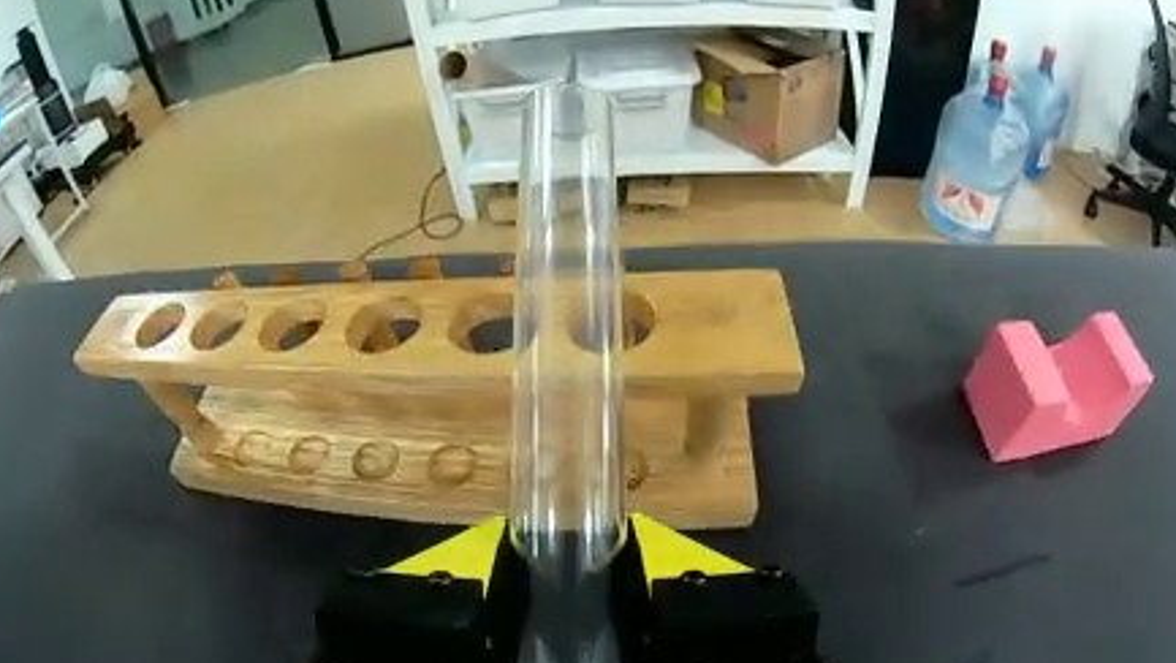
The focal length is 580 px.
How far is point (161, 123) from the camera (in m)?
2.855
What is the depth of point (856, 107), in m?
1.376
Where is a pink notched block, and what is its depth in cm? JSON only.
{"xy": [1038, 398], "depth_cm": 15.8}
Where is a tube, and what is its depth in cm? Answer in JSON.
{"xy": [566, 411], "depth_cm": 10.2}
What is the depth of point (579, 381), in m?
0.104
